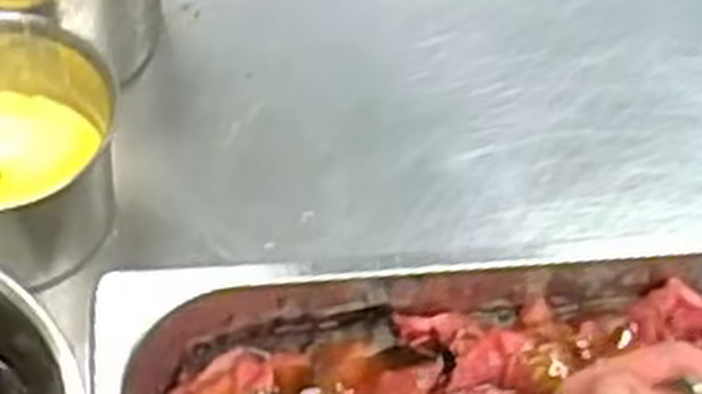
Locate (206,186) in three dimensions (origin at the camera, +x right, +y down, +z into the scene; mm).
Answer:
(-95, -7, 814)

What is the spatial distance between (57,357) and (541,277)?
292 millimetres

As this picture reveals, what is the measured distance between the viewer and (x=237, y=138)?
82.7 cm

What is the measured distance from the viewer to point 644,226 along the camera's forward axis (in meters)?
0.803

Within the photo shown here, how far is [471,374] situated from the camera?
2.108 feet

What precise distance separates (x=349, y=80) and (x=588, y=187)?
0.178 m

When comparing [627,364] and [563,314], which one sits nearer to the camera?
[627,364]

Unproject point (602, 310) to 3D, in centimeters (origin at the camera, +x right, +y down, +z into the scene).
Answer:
(13.4, 6.0, 67.1)

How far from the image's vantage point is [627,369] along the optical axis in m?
0.469

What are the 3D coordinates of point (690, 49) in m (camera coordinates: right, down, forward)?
(0.250, -0.109, 0.910)

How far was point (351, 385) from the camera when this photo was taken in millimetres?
626

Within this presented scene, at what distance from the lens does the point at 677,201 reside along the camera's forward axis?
81.4cm

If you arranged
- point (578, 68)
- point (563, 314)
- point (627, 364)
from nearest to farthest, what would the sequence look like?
point (627, 364) → point (563, 314) → point (578, 68)

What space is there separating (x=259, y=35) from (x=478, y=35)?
0.162 metres

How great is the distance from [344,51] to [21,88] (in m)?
0.234

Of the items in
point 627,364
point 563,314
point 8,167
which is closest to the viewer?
point 627,364

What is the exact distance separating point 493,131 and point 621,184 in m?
0.091

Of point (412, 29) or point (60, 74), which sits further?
point (412, 29)

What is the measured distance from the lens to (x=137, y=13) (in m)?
0.821

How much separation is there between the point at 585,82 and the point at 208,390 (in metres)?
0.390

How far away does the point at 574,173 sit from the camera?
82.3cm

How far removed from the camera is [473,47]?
2.944ft

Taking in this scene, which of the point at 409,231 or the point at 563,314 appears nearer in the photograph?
the point at 563,314
